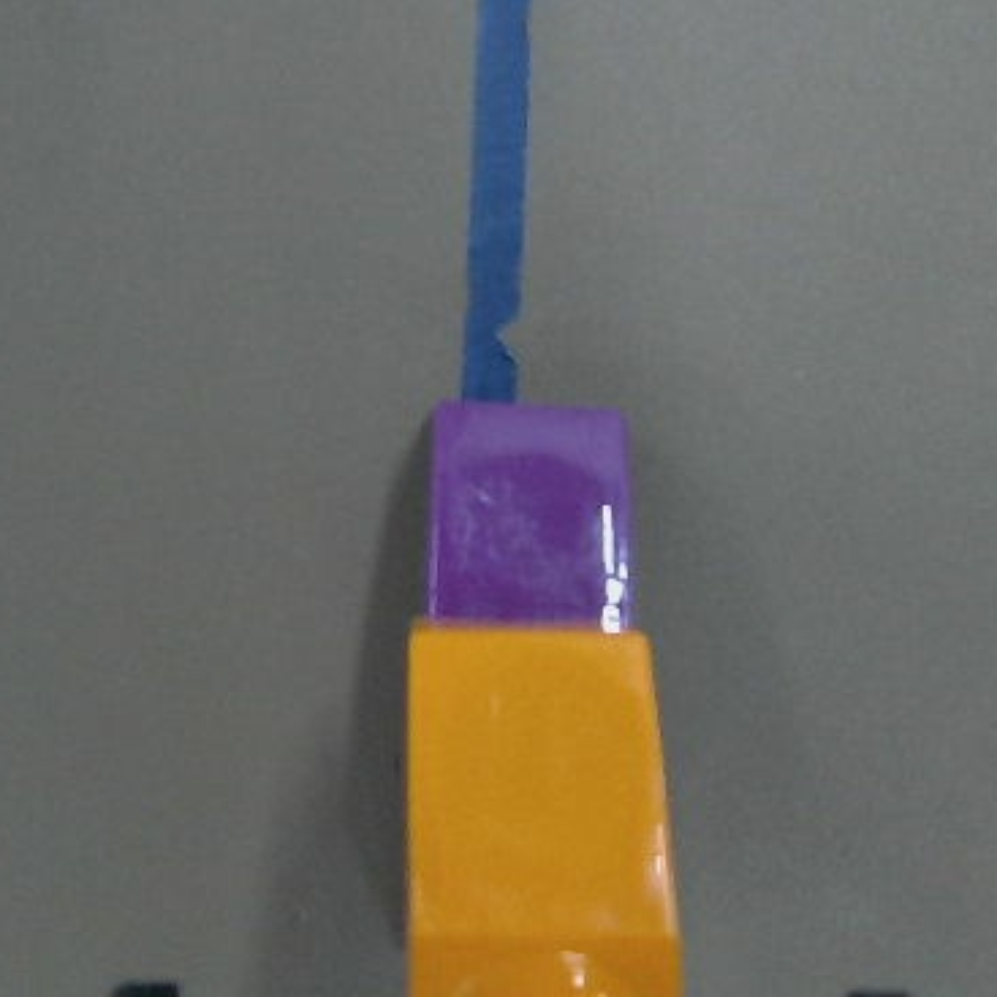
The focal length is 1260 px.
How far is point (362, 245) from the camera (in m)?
0.225
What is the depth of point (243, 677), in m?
0.218
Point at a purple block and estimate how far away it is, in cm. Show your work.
Position in the image: (531, 482)
Opposite edges: (433, 511), (629, 521)
Apparent size = √((629 − 433)² + (521 − 511)²) = 196 px
True size ≈ 3.0 cm
Distance = focal length × true size / apparent size = 1260 × 3.0 / 196 = 19.3 cm
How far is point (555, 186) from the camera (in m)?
0.226
